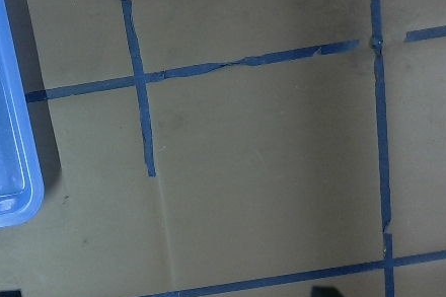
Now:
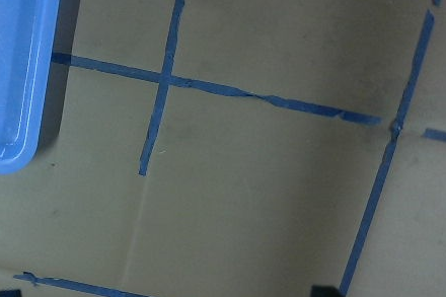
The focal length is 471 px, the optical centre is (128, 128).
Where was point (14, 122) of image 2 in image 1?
[16, 170]
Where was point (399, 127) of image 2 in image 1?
[380, 41]
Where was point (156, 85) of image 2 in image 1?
[134, 88]
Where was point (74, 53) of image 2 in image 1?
[47, 87]
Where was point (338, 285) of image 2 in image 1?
[379, 214]
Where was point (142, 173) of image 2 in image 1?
[152, 175]
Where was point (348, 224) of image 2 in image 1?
[366, 151]
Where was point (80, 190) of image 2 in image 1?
[100, 211]
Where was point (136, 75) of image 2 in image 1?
[111, 86]
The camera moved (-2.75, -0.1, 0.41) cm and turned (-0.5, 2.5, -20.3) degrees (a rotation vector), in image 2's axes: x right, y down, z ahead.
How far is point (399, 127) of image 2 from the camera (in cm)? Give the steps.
In image 1: (380, 41)
Lens distortion: small
Without the rotation = (380, 41) rotated by (0.5, -2.5, 20.3) degrees = (369, 126)
Parallax in x = 369 − 399 = -30 px
Pixels from centre = 369 − 128 = 241 px
Depth = (focal length × move right − pixels from centre × move ahead) / parallax = (471 × (-2.75) − 241 × 0.41) / (-30) = (-1295.25 − 98.81) / (-30) = -1394.06 / (-30) = 46.5 cm
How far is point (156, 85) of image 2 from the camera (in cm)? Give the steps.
In image 1: (134, 88)
Lens distortion: small
Without the rotation = (134, 88) rotated by (0.5, -2.5, 20.3) degrees = (128, 85)
Parallax in x = 128 − 156 = -28 px
Pixels from centre = 128 − 128 = 0 px
Depth = (focal length × move right − pixels from centre × move ahead) / parallax = (471 × (-2.75) − 0 × 0.41) / (-28) = (-1295.25 − 0) / (-28) = -1295.25 / (-28) = 46.3 cm
